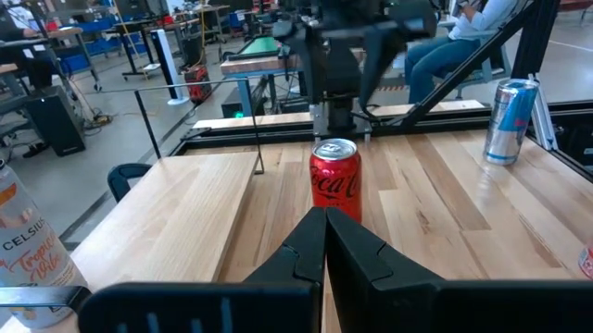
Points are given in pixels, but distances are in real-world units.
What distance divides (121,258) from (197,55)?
15.480 feet

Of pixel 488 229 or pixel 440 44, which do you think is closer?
pixel 488 229

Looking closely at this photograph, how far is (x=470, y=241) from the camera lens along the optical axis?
0.377 metres

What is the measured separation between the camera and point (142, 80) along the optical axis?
460.7cm

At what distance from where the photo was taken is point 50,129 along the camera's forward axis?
3.059 metres

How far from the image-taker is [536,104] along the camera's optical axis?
56.0 cm

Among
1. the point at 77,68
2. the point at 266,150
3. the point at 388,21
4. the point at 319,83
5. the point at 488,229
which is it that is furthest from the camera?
the point at 77,68

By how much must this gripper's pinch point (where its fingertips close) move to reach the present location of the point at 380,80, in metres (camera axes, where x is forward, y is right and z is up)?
(0.207, 0.076, 0.113)

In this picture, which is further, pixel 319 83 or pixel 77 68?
pixel 77 68

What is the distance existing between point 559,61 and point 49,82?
595.0 cm

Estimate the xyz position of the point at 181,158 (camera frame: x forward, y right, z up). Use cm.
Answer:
(56.9, -22.3, 2.0)

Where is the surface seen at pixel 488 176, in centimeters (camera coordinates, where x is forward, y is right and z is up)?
(49.3, 31.5, -1.2)

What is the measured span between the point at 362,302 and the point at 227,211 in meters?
0.370

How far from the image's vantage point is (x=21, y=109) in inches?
129.31

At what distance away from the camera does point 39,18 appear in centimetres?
360.5

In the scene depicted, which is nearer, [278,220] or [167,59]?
[278,220]

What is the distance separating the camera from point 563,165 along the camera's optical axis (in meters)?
0.494

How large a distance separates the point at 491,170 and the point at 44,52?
4606 mm

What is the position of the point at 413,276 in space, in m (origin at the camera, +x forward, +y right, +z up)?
(0.059, 0.023, -0.021)

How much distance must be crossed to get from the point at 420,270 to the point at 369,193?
0.437 metres

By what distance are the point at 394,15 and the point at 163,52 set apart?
157.23 inches

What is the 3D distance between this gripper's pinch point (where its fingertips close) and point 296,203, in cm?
38.0

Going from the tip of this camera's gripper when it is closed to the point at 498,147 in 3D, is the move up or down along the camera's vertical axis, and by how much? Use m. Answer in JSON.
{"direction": "up", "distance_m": 0.055}

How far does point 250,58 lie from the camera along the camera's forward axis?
1658 millimetres

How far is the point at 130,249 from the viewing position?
14.39 inches

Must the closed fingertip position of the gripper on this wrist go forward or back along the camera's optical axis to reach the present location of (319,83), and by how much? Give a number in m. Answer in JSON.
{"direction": "forward", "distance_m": 0.252}

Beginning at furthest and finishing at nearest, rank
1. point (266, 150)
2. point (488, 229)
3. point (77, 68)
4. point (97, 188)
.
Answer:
1. point (77, 68)
2. point (97, 188)
3. point (266, 150)
4. point (488, 229)
